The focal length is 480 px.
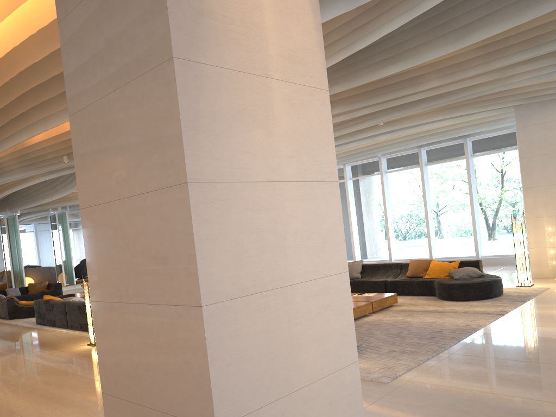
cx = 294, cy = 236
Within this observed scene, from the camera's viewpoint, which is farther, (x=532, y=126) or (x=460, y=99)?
(x=532, y=126)

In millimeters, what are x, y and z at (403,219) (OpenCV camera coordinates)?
(3368, -534, 14952)

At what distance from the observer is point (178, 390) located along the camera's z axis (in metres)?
2.62

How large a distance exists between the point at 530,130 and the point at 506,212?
11.5 ft

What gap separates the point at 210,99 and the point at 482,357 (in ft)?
13.4

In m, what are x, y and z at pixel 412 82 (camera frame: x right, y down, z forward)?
(1.82, -2.37, 7.40)

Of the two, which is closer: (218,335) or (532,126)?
(218,335)

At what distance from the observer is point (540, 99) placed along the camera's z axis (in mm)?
9273

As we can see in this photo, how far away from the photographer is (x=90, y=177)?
3096 mm

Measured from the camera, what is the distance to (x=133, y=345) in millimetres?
2915

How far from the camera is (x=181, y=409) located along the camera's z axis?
8.59 feet

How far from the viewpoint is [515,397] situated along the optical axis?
3.96m

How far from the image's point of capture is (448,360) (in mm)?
5154

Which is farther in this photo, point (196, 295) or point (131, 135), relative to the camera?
point (131, 135)

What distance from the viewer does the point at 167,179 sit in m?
2.51

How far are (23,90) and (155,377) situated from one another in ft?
17.3

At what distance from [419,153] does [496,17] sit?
8991 mm

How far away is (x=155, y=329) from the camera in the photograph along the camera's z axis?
8.96 ft

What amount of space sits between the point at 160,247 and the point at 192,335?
511mm

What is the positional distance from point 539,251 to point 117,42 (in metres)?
9.48

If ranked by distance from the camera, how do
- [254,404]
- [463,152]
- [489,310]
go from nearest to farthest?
[254,404], [489,310], [463,152]

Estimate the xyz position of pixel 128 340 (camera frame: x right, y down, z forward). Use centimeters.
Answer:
(-101, 64, 295)

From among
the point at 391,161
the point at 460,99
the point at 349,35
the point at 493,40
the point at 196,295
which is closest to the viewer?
the point at 196,295
